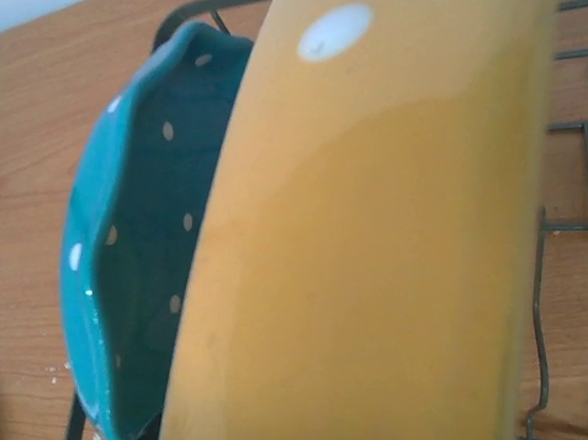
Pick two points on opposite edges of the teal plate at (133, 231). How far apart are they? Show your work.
Physical span ≈ 13.4 cm
Edges: (87, 416), (185, 24)
Apparent span = √((185 − 87)² + (416 − 24)²) = 404 px
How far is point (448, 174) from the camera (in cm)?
6.6
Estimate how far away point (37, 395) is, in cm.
36.6
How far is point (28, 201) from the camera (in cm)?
43.3
